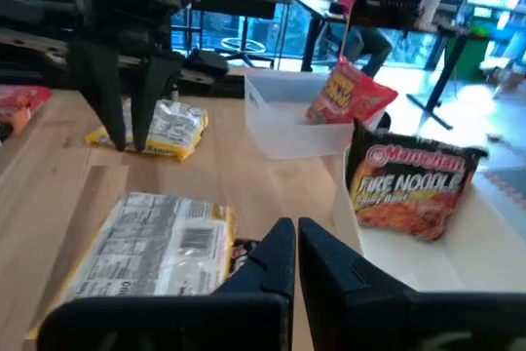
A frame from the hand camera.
Width-wise, the dark noodle packet at pixel (x=409, y=172) comes in at 12.3 cm.
Looking at the dark noodle packet at pixel (x=409, y=172) and the yellow creamy chicken packet at pixel (x=179, y=123), the one further back is the yellow creamy chicken packet.
